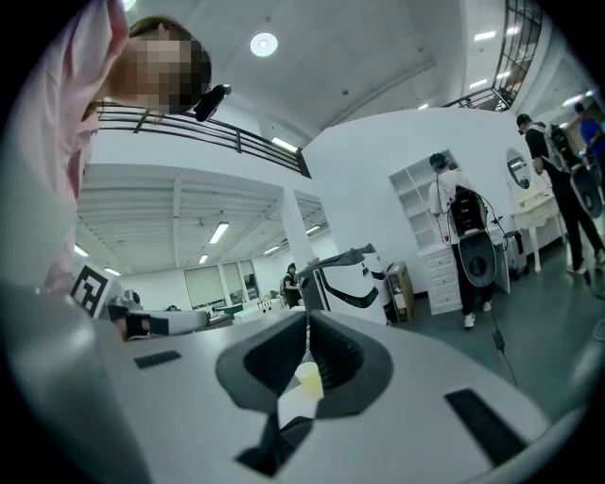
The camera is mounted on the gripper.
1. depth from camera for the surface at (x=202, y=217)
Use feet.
8.2ft.
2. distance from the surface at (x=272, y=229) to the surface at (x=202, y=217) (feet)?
6.9ft.
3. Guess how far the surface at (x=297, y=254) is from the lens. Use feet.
6.5ft.
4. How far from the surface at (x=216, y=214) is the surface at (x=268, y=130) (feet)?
12.7ft.
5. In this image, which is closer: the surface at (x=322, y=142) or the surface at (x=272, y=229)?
The surface at (x=322, y=142).
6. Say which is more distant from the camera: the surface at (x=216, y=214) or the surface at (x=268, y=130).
The surface at (x=268, y=130).
